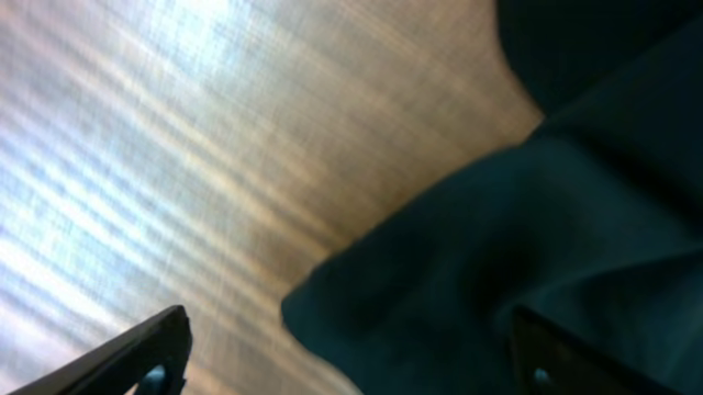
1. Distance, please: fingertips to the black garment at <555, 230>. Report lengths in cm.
The black garment at <555, 230> is 7.7 centimeters away.
